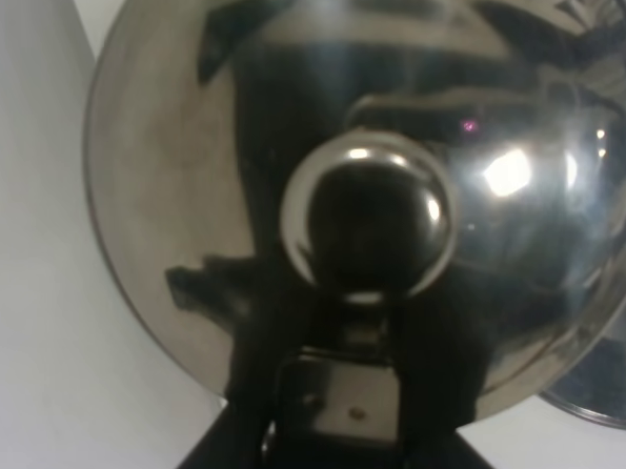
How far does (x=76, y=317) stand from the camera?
347mm

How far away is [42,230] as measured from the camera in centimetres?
32.8

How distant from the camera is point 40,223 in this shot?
0.33m

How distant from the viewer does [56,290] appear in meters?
0.34

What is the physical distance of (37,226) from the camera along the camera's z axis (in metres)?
0.33

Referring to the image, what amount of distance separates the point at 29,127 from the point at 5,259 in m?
0.07

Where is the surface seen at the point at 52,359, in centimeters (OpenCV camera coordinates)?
(-13.8, 6.6, 34.1)

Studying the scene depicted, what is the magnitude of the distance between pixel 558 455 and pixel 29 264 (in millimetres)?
261

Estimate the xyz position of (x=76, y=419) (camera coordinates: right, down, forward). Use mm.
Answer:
(-130, 102, 355)

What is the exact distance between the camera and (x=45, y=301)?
0.33 m

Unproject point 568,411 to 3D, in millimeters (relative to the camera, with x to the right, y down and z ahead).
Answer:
(97, 67, 247)

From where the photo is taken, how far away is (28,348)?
1.085ft

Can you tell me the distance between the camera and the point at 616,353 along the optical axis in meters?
0.23

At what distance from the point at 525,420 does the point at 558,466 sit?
0.083 ft

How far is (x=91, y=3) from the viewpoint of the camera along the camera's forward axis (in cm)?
26.8

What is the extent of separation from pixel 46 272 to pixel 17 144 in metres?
0.07

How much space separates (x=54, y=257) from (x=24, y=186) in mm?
40

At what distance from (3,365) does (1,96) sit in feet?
0.43
